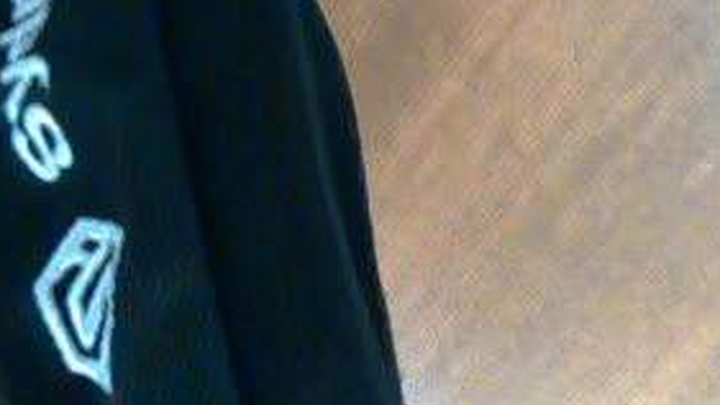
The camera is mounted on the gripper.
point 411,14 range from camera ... 20.4 cm
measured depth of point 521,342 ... 23.2 cm
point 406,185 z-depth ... 21.8 cm
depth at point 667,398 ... 23.7 cm
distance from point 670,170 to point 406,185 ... 7.0 cm
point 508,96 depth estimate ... 20.9 cm
